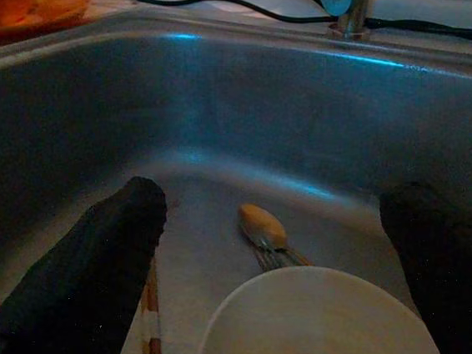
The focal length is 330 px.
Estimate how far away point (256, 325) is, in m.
0.256
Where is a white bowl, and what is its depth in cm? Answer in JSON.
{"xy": [306, 319], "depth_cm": 27.0}
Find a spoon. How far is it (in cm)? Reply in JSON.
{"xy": [259, 225], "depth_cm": 35.7}
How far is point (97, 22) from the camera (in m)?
0.374
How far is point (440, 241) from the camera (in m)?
0.074
